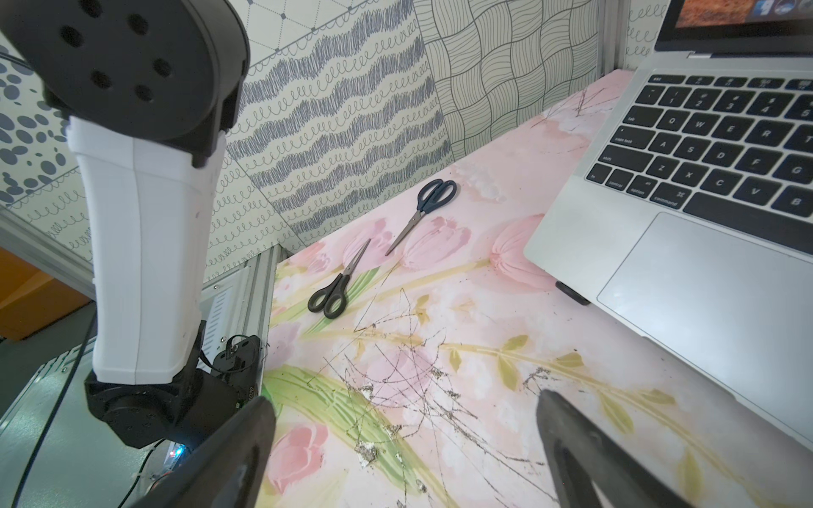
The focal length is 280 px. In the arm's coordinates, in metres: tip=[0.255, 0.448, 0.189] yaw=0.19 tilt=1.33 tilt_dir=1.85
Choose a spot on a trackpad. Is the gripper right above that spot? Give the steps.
Trackpad: pixel (715, 295)
Going straight down, the gripper lands: below the image
Offset right in the image ≈ 0.188 m
Offset up in the image ≈ 0.095 m
Image right, in the arm's axes = (cos(yaw), sin(yaw)) = (cos(0.19), sin(0.19)) = (0.982, 0.189)
Image up, in the arm's axes = (-sin(yaw), cos(yaw)) = (-0.189, 0.982)
Move = offset right × image right + offset up × image up = 0.188 × (0.982, 0.189) + 0.095 × (-0.189, 0.982) = (0.167, 0.129) m
Target = tip + move = (0.255, 0.448) + (0.167, 0.129) = (0.422, 0.577) m
Length of the move = √(0.167² + 0.129²) = 0.211 m
Lined up (within 0.02 m)? 0.211 ≥ 0.02, so no
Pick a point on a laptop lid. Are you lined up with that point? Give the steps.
Laptop lid: pixel (738, 27)
Going straight down, the gripper lands: below the image
Offset right in the image ≈ 0.269 m
Offset up in the image ≈ 0.236 m
Image right, in the arm's axes = (cos(yaw), sin(yaw)) = (cos(0.19), sin(0.19)) = (0.982, 0.189)
Image up, in the arm's axes = (-sin(yaw), cos(yaw)) = (-0.189, 0.982)
Move = offset right × image right + offset up × image up = 0.269 × (0.982, 0.189) + 0.236 × (-0.189, 0.982) = (0.220, 0.283) m
Target = tip + move = (0.255, 0.448) + (0.220, 0.283) = (0.475, 0.731) m
Length of the move = √(0.220² + 0.283²) = 0.358 m
Lined up (within 0.02 m)? 0.358 ≥ 0.02, so no
